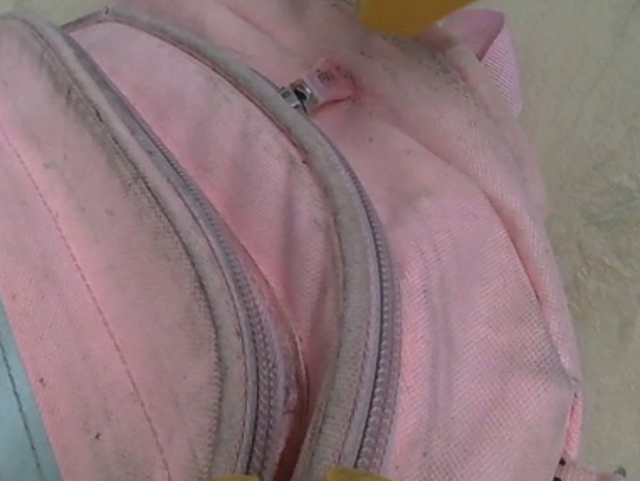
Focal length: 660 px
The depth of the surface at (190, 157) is 15 cm.
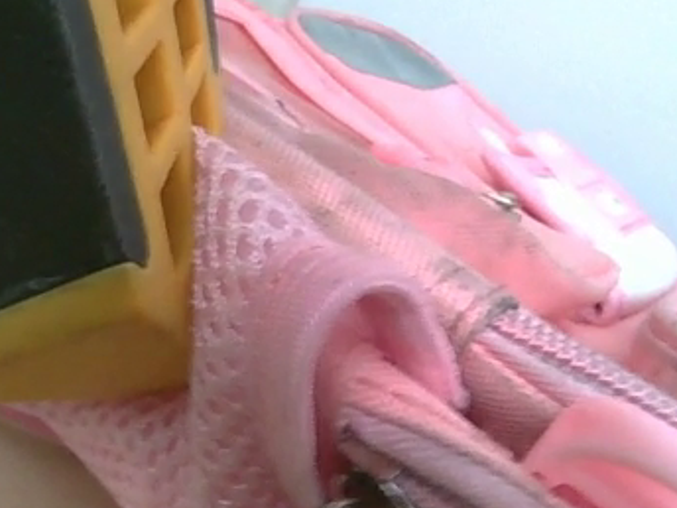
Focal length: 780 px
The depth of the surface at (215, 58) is 10 cm.
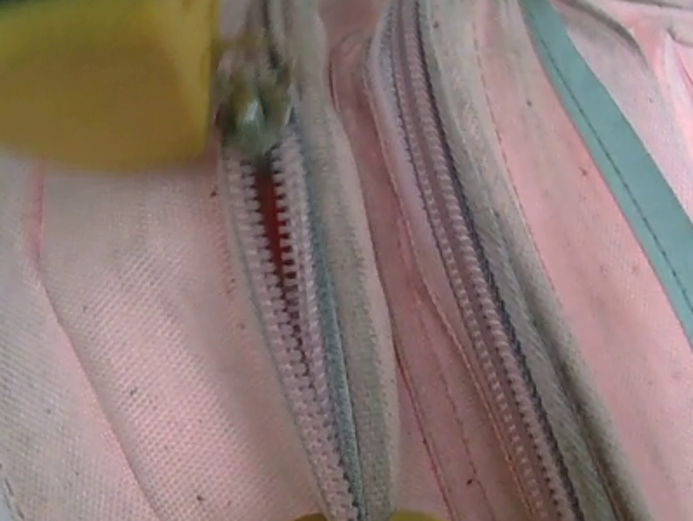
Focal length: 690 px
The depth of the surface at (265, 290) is 9 cm.
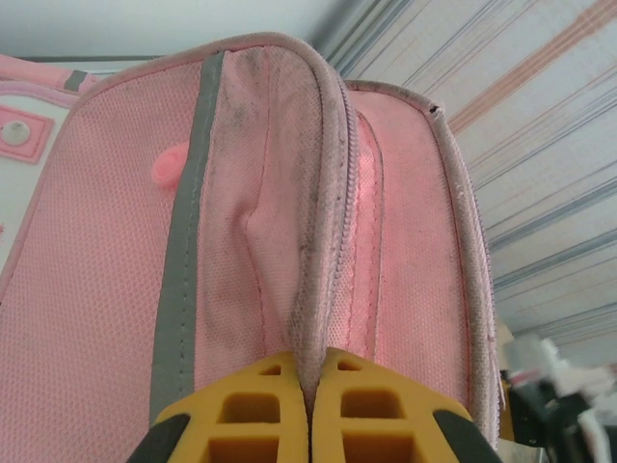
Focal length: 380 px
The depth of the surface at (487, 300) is 10 cm.
